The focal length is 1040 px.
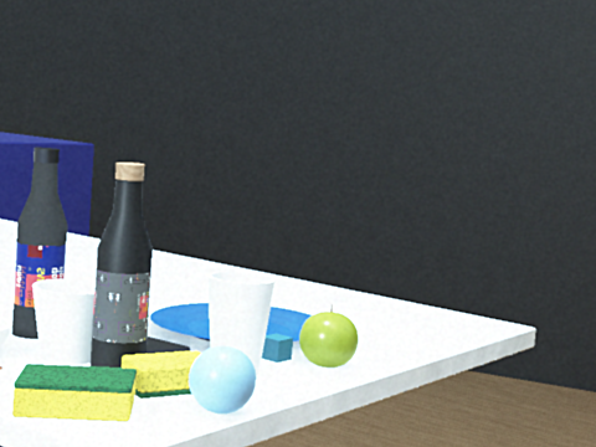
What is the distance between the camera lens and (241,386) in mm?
1009

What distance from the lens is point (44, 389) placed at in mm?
976

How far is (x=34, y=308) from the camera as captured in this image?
1.27 m

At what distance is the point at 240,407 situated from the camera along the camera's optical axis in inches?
40.35

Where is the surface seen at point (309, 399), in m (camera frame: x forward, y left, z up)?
(1.112, -0.013, -0.187)

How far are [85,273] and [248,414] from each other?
30.27 inches

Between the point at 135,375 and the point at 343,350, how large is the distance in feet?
0.85

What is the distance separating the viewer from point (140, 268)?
1.12 metres

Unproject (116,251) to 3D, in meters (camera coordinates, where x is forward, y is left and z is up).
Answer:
(1.114, 0.194, -0.030)

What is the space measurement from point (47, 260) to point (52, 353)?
142 mm

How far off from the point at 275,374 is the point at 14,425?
0.33 metres

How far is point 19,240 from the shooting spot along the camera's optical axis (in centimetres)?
127.2

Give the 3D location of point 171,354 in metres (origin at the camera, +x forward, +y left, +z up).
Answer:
(1.128, 0.136, -0.141)

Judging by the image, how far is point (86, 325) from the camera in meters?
1.17

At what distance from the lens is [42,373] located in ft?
3.32

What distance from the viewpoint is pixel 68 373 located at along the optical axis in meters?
1.02

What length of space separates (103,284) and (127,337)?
62 millimetres
